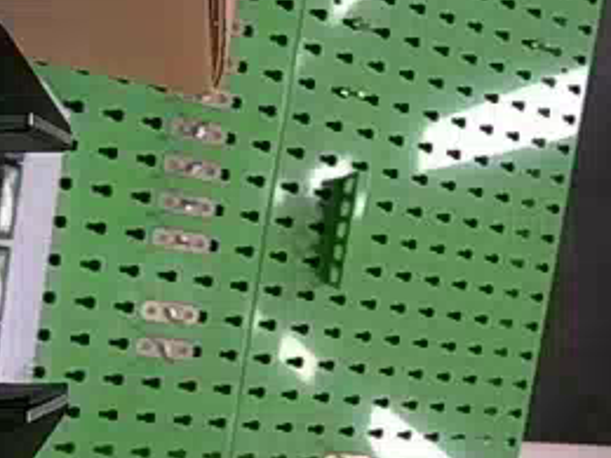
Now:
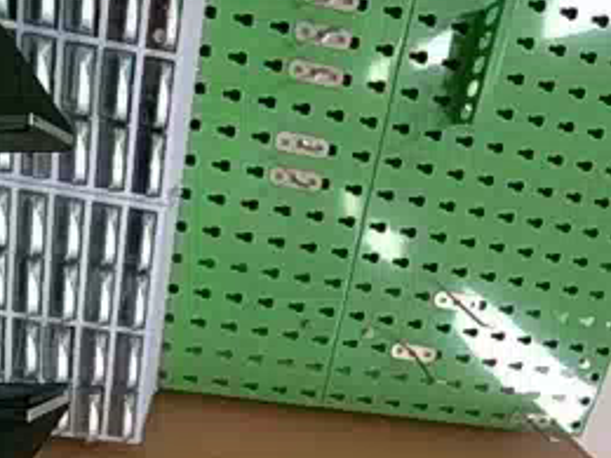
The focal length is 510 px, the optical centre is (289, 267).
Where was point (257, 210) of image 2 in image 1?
[122, 384]
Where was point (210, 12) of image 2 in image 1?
[65, 184]
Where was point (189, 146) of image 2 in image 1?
[41, 322]
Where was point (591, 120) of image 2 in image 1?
[451, 270]
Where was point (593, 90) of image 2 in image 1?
[451, 246]
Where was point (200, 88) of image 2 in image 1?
[56, 259]
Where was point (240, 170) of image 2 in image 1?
[102, 343]
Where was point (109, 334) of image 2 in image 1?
out of view
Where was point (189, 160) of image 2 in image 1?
[42, 336]
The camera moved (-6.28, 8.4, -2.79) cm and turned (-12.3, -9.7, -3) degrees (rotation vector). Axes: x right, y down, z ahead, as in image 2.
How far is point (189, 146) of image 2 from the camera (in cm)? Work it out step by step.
Match in image 1: (41, 322)
Lens distortion: small
Without the rotation = (41, 322) rotated by (12.3, 9.7, 3) degrees = (141, 202)
Disparity in y = 202 - 146 = 56 px
Pixels from centre = 202 - 267 = -65 px
Depth = (focal length * move down - pixels from centre * move ahead) / disparity = (510 * 8.4 - (-65) * (-2.79)) / 56 = (4284 - 181.35) / 56 = 4102.65 / 56 = 73.3 cm
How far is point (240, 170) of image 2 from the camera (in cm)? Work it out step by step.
Match in image 1: (102, 343)
Lens distortion: small
Without the rotation = (102, 343) rotated by (12.3, 9.7, 3) degrees = (196, 225)
Disparity in y = 225 - 170 = 55 px
Pixels from centre = 225 - 267 = -42 px
Depth = (focal length * move down - pixels from centre * move ahead) / disparity = (510 * 8.4 - (-42) * (-2.79)) / 55 = (4284 - 117.18) / 55 = 4166.82 / 55 = 75.8 cm
